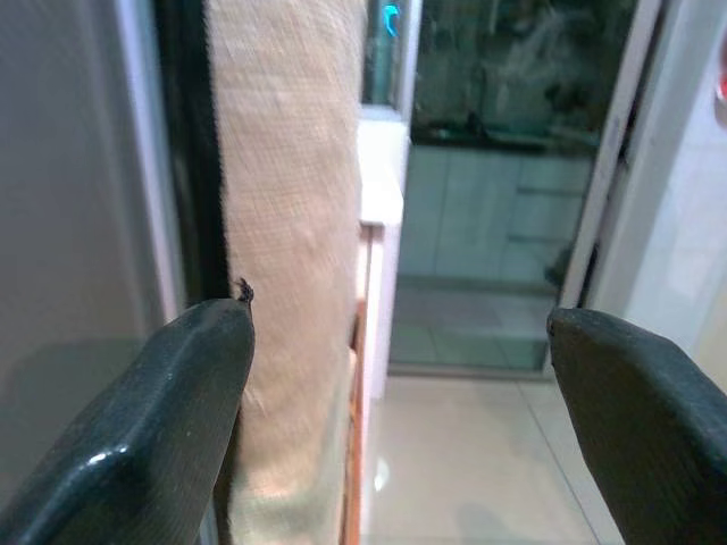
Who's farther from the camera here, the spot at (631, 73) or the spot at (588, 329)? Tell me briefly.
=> That's the spot at (631, 73).
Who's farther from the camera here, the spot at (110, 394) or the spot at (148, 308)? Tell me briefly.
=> That's the spot at (148, 308).
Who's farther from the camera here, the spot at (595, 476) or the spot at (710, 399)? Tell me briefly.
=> That's the spot at (595, 476).
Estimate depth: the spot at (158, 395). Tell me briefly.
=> That's 6 centimeters.
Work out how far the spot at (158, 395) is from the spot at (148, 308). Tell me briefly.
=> Estimated: 7 centimeters.
